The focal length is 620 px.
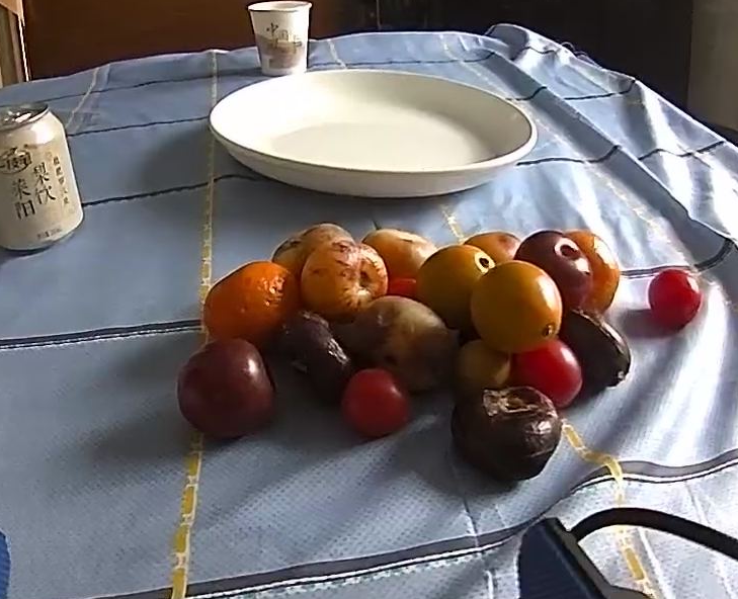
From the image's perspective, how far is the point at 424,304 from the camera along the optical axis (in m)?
0.29

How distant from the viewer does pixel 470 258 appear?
11.09 inches

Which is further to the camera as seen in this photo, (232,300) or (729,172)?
(729,172)

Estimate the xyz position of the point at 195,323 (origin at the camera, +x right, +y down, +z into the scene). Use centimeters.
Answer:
(-9.1, 1.2, 32.1)

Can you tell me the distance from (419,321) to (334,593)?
123 millimetres

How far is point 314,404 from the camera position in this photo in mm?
272

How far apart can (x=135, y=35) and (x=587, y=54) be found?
1202 mm

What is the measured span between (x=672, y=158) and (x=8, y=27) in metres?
1.43

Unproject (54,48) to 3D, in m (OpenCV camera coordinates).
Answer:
(-0.756, -0.654, 1.330)

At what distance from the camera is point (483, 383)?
0.864ft

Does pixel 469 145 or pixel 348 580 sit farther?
pixel 469 145

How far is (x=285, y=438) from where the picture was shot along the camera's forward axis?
0.834 ft

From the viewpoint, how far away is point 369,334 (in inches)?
10.63

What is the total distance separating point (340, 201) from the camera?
433mm

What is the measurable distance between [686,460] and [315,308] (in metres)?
0.18

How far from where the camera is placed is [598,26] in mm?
1554

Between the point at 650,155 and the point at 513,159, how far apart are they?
205mm

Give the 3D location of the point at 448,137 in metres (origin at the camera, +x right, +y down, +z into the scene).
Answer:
(0.073, -0.142, 0.535)

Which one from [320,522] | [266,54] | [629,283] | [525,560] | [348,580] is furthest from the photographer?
[266,54]

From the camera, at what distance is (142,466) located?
23.9 cm

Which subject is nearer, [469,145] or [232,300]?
[232,300]

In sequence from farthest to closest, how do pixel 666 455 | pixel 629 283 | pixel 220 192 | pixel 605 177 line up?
pixel 605 177
pixel 220 192
pixel 629 283
pixel 666 455

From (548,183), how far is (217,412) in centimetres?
34.1
